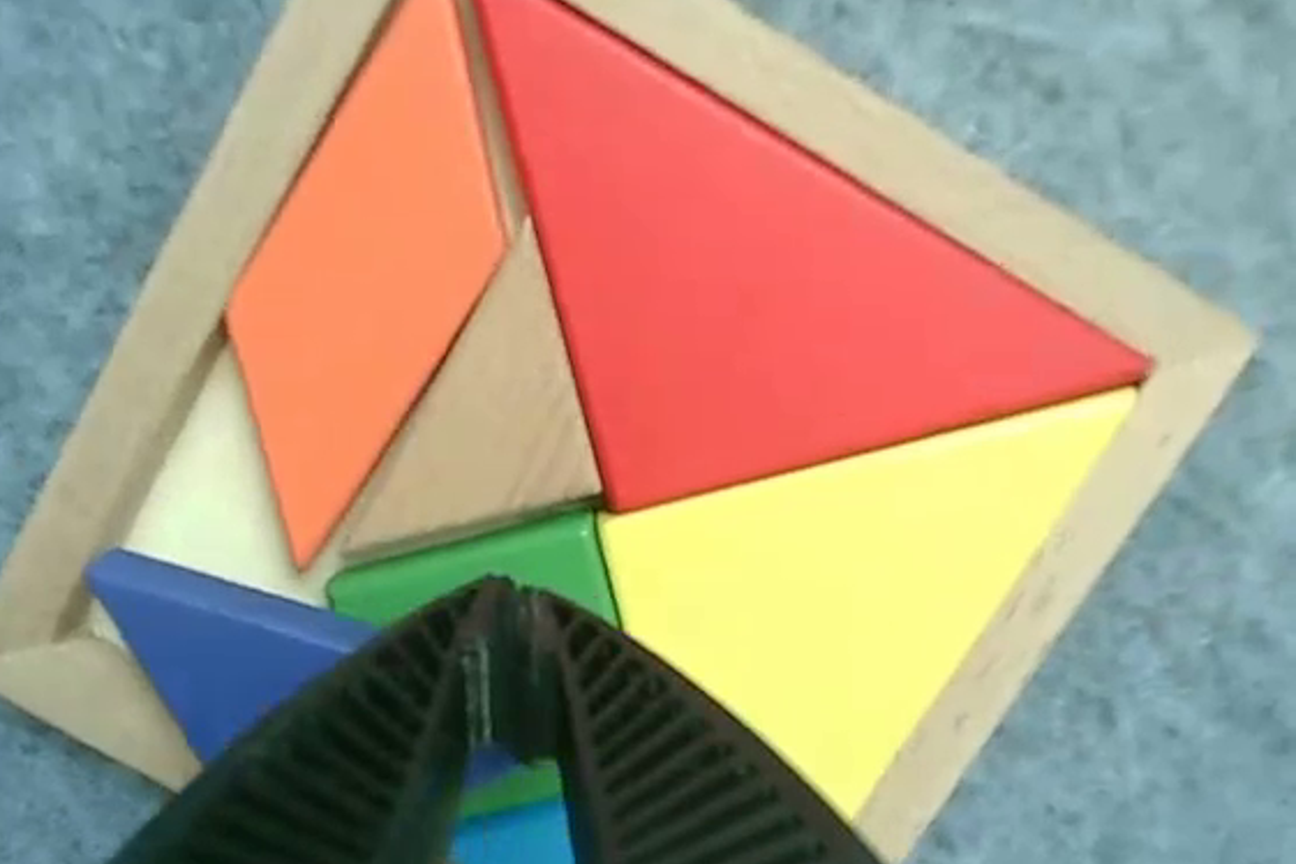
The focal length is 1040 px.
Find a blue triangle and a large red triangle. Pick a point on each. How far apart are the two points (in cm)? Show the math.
Blue triangle: pixel (225, 650), depth ≈ 13.0 cm
Large red triangle: pixel (765, 319), depth ≈ 12.5 cm
Difference across the image ≈ 7.8 cm
Depth difference = 13.0 - 12.5 = 0.5 cm
Distance = √(difference across the image² + depth difference²) = √(7.8² + 0.5²) = 7.8 cm
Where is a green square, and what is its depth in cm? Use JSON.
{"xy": [553, 553], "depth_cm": 12.9}
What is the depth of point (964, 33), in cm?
12.8
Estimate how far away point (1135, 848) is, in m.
0.143
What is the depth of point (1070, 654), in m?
0.140
